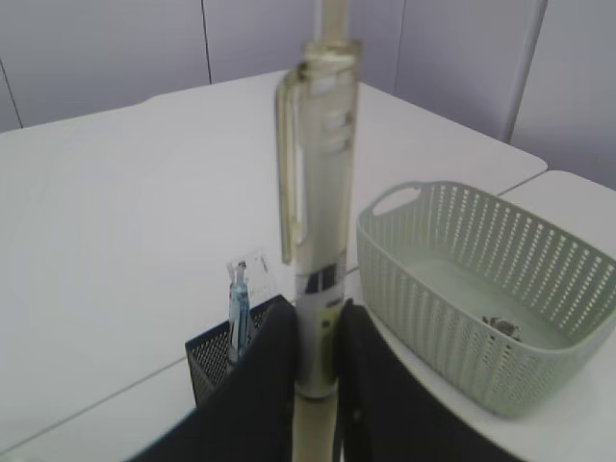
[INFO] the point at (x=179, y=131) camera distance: 81.3 cm.
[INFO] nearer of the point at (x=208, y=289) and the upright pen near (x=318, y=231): The upright pen near (x=318, y=231).
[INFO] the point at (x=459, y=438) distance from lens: 6.6 cm.
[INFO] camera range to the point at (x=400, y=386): 8.1 cm.
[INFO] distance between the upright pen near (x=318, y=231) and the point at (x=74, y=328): 42.8 cm.
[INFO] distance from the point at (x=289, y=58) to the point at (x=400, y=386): 116.5 cm.
